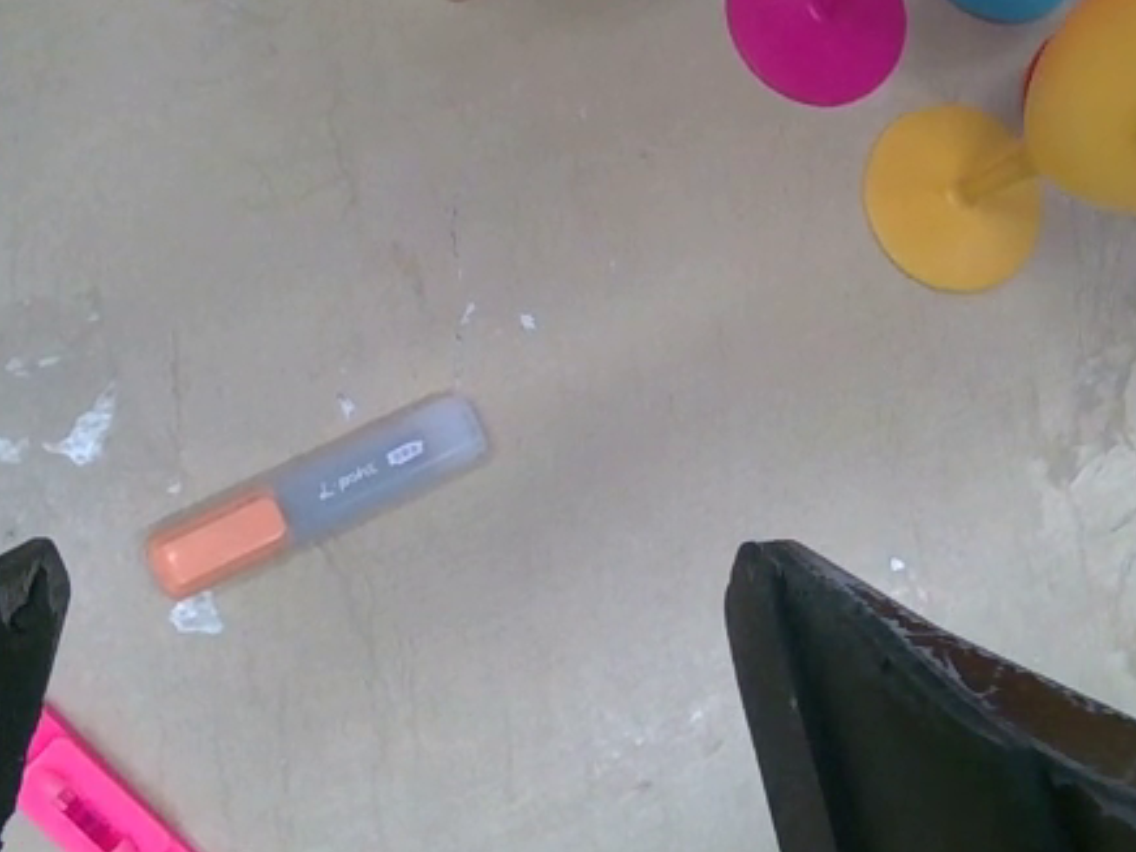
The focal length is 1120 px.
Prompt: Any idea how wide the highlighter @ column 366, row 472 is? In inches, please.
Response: About 1.1 in.

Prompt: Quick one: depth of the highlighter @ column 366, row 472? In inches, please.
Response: About 14.8 in.

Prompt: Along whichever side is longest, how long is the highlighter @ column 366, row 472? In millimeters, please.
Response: About 118 mm.

